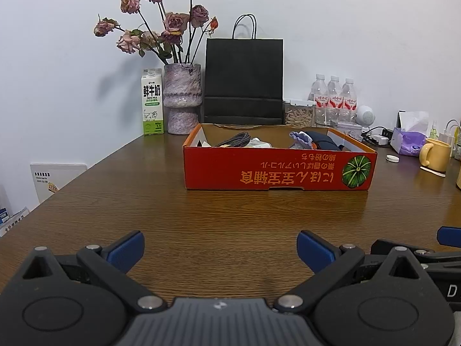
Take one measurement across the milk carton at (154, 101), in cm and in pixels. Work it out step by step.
Physical size ≈ 7.5 cm
Edges: (141, 102), (163, 101)
Size in pixels = √((163 − 141)² + (102 − 101)²) = 22 px
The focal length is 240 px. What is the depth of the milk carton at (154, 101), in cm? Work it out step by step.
Distance = focal length × physical size / size in pixels = 240 × 7.5 / 22 = 81.8 cm
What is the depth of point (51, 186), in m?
1.04
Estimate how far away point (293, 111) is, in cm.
74.5
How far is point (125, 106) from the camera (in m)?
0.89
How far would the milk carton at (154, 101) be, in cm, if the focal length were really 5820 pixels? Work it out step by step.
Distance = focal length × physical size / size in pixels = 5820 × 7.5 / 22 = 1984.1 cm
